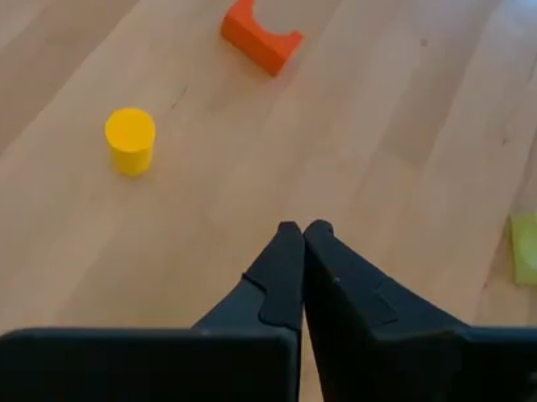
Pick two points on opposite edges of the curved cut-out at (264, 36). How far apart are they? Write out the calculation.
Real span ~ 6.1 cm
Opposite edges: (230, 9), (290, 57)
Span in the image = sqrt((290 - 230)**2 + (57 - 9)**2) = 77 px
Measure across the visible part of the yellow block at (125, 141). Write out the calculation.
Real span ~ 2.6 cm
Opposite edges: (108, 141), (153, 141)
Span in the image = 153 - 108 = 45 px
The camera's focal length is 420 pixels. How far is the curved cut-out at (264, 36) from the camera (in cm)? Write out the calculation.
Distance from the camera = focal length * real span / span in the image = 420 * 6.1 / 77 = 33.3 cm
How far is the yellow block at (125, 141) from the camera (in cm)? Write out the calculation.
Distance from the camera = focal length * real span / span in the image = 420 * 2.6 / 45 = 24.3 cm
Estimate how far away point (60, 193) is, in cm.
28.7
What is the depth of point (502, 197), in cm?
39.6
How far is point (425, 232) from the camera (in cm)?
36.1
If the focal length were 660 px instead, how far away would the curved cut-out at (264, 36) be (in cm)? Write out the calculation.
Distance from the camera = focal length * real span / span in the image = 660 * 6.1 / 77 = 52.3 cm
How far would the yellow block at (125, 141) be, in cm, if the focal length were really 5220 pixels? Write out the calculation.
Distance from the camera = focal length * real span / span in the image = 5220 * 2.6 / 45 = 301.6 cm
